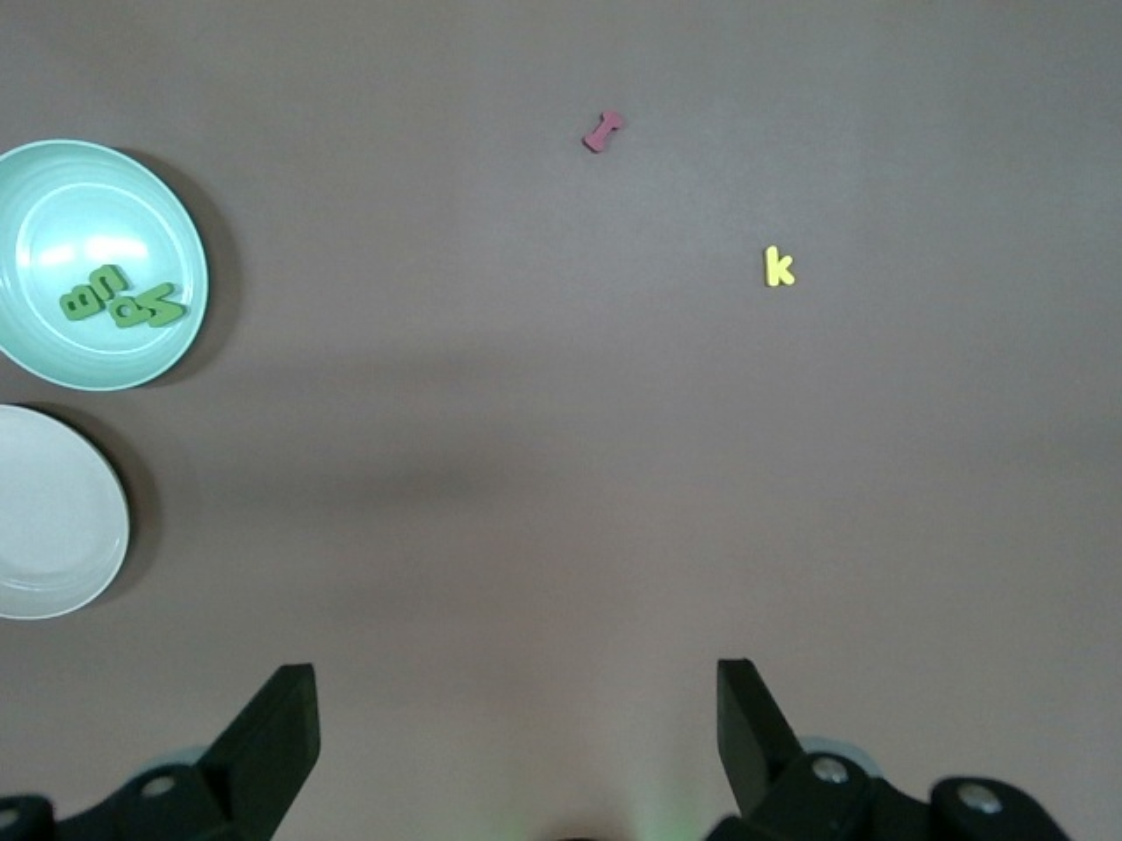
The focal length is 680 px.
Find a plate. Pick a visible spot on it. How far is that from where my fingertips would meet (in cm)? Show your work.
Where the fingertips would meet: at (519, 670), depth ≈ 16.4 cm
Plate: at (83, 211), depth ≈ 55.3 cm
Forward = object depth − fingertip depth = 55.3 − 16.4 = 38.9 cm
Right of the fingertips ≈ -38.5 cm
Down from the fingertips ≈ -23.5 cm
Total distance = √(forward² + right² + down²) = √(38.9² + (-38.5)² + (-23.5)²) = 59.6 cm
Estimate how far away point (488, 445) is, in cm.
60.8
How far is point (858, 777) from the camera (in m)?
0.10
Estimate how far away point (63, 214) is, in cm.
55.3
